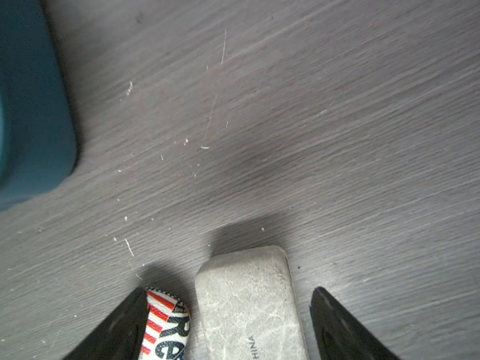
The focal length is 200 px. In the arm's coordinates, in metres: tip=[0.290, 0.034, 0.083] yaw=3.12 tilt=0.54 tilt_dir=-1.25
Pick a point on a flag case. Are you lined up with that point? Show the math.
Flag case: pixel (167, 321)
Going straight down, the gripper lands at: (246, 266)
Gap right in the image ≈ -0.061 m
Gap up in the image ≈ -0.045 m
Image right, in the arm's axes = (cos(yaw), sin(yaw)) = (cos(3.12), sin(3.12)) = (-1.000, 0.022)
Image up, in the arm's axes = (-sin(yaw), cos(yaw)) = (-0.022, -1.000)
Move = gap right × image right + gap up × image up = -0.061 × (-1.000, 0.022) + (-0.045) × (-0.022, -1.000) = (0.062, 0.044) m
New position = tip + move = (0.290, 0.034) + (0.062, 0.044) = (0.352, 0.078) m
Length of the move = √(0.062² + 0.044²) = 0.076 m
Lined up (within 0.02 m)? 0.076 ≥ 0.02, so no
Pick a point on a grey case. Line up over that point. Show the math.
Grey case: pixel (248, 312)
Going straight down, the gripper lands at: (246, 266)
Gap right in the image ≈ 0.002 m
Gap up in the image ≈ -0.029 m
Image right, in the arm's axes = (cos(yaw), sin(yaw)) = (cos(3.12), sin(3.12)) = (-1.000, 0.022)
Image up, in the arm's axes = (-sin(yaw), cos(yaw)) = (-0.022, -1.000)
Move = gap right × image right + gap up × image up = 0.002 × (-1.000, 0.022) + (-0.029) × (-0.022, -1.000) = (-0.001, 0.029) m
New position = tip + move = (0.290, 0.034) + (-0.001, 0.029) = (0.289, 0.063) m
Length of the move = √((-0.001)² + 0.029²) = 0.029 m
Lined up before moving (within 0.02 m)? 0.029 ≥ 0.02, so no
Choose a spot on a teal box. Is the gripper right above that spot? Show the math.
Teal box: pixel (33, 124)
Going straight down, the gripper lands at: (246, 266)
Gap right in the image ≈ -0.147 m
Gap up in the image ≈ 0.089 m
Image right, in the arm's axes = (cos(yaw), sin(yaw)) = (cos(3.12), sin(3.12)) = (-1.000, 0.022)
Image up, in the arm's axes = (-sin(yaw), cos(yaw)) = (-0.022, -1.000)
Move = gap right × image right + gap up × image up = -0.147 × (-1.000, 0.022) + 0.089 × (-0.022, -1.000) = (0.145, -0.092) m
New position = tip + move = (0.290, 0.034) + (0.145, -0.092) = (0.435, -0.058) m
Length of the move = √(0.145² + (-0.092)²) = 0.172 m
Lined up (within 0.02 m)? 0.172 ≥ 0.02, so no
